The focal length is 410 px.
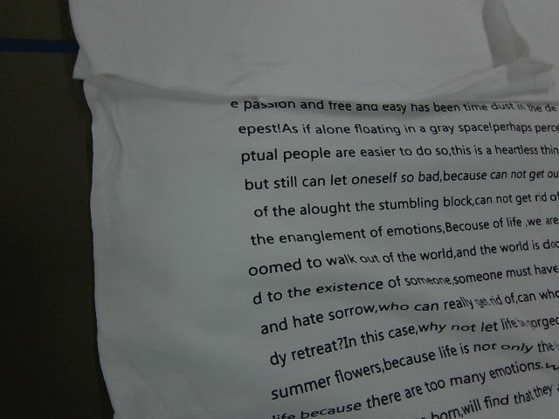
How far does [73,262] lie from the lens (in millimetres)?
273

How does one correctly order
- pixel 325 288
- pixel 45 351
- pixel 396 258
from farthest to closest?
pixel 396 258 → pixel 325 288 → pixel 45 351

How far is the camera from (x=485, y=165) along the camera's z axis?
1.197 feet

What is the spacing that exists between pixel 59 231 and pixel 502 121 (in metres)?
0.385

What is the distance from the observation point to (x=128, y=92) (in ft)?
0.975

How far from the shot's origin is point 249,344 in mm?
288

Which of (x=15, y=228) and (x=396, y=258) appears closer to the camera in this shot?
(x=15, y=228)

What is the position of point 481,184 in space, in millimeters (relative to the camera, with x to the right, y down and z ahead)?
(181, -24, 364)

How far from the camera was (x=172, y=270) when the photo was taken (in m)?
0.284

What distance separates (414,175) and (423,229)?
4.6cm

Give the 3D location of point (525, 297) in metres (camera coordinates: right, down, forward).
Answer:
(0.216, 0.075, 0.357)

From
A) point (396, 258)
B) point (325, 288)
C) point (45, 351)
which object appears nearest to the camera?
point (45, 351)

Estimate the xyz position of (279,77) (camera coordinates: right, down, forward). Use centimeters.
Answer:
(0.0, -10.9, 33.0)

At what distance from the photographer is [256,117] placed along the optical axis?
0.320 m

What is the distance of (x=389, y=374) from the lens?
30.9 cm

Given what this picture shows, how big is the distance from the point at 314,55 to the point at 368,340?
236 mm

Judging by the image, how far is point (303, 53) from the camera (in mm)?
341

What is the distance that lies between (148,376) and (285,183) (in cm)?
16.7

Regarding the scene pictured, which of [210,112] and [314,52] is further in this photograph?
[314,52]

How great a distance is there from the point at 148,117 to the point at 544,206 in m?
0.360

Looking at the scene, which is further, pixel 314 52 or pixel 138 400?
pixel 314 52

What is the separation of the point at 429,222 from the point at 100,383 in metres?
0.277

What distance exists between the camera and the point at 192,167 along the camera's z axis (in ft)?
0.980
